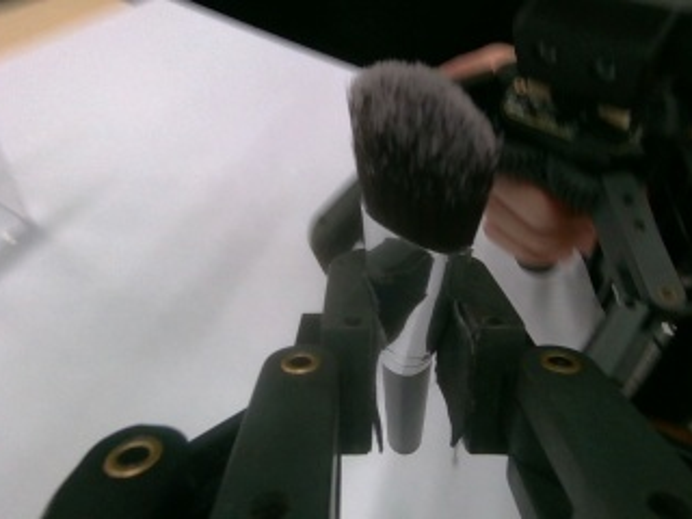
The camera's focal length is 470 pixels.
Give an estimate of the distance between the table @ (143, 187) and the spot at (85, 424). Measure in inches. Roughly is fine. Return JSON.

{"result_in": 6}

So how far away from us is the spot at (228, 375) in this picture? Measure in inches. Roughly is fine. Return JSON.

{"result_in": 10}

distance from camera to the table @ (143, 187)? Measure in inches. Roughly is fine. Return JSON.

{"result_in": 13}

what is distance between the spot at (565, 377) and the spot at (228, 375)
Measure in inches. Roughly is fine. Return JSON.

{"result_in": 8}

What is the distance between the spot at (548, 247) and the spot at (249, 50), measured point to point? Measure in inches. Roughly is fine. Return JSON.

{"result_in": 14}

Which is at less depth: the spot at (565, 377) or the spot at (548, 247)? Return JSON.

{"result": "spot at (565, 377)"}

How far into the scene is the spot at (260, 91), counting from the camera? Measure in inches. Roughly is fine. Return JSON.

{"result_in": 16}

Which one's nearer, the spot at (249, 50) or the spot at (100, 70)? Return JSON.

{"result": "spot at (100, 70)"}

